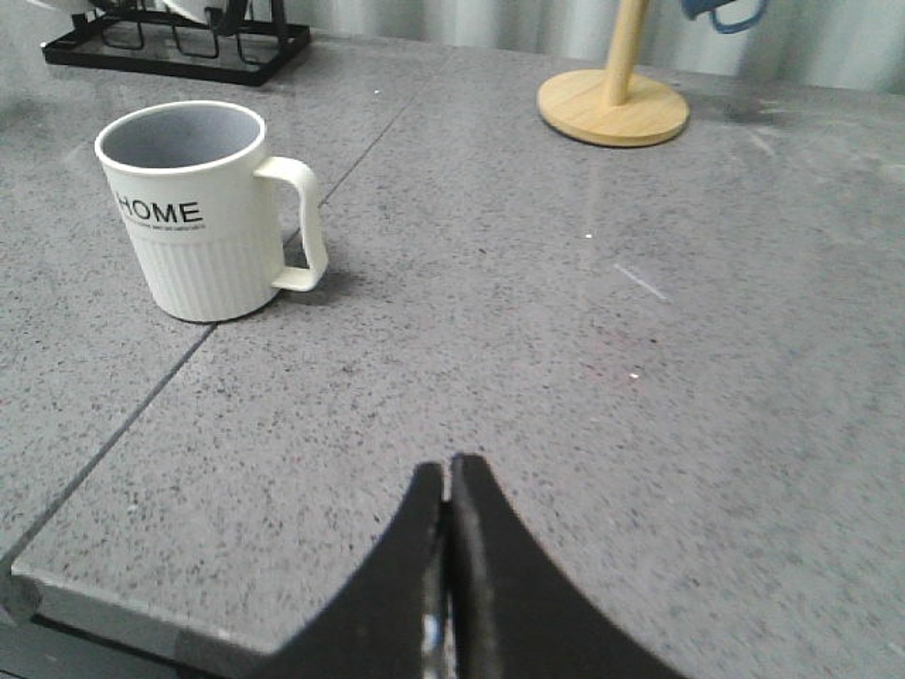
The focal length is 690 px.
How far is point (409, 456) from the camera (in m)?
0.32
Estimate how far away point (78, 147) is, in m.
0.55
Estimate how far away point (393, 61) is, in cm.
70.3
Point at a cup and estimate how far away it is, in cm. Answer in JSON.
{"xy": [190, 169], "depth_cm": 32.2}
